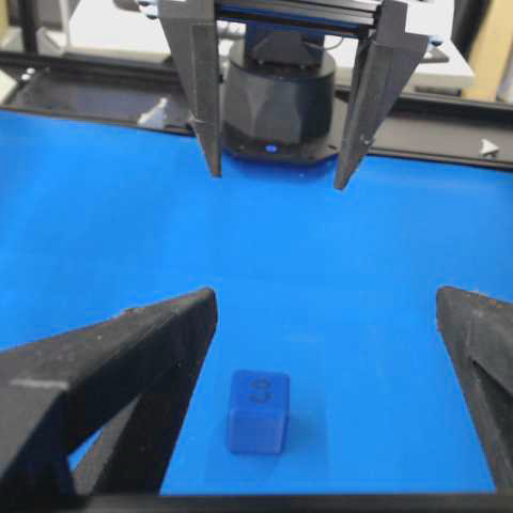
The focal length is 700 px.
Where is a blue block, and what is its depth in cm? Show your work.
Position in the image: (260, 394)
Endpoints: (256, 453), (261, 372)
Apparent size = sqrt((261 - 256)^2 + (453 - 372)^2) = 81 px
Real size ≈ 5.1 cm
Depth = focal length * real size / apparent size = 700 * 5.1 / 81 = 44.1 cm
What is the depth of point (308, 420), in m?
0.475
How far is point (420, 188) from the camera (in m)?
0.733
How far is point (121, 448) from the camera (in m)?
0.121
